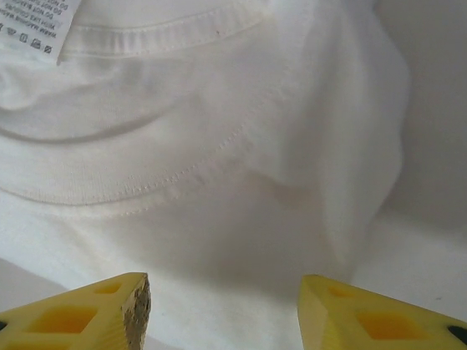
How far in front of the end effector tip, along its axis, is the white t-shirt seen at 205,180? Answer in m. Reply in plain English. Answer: The gripper's remaining advance to be level with the white t-shirt seen at 205,180 is 0.05 m.
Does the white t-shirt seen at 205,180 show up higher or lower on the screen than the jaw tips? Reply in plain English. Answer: The white t-shirt seen at 205,180 is higher in the picture.
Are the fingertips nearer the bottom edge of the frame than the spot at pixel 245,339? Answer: No.
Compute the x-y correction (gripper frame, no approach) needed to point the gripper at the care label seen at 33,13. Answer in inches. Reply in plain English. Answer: The in-plane displacement from the gripper axis to the care label seen at 33,13 amounts to 4 in left and 3 in up.
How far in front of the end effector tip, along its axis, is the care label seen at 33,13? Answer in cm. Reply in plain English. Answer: The care label seen at 33,13 lies ahead of the gripper tips, along the gripper axis, by 11 cm.
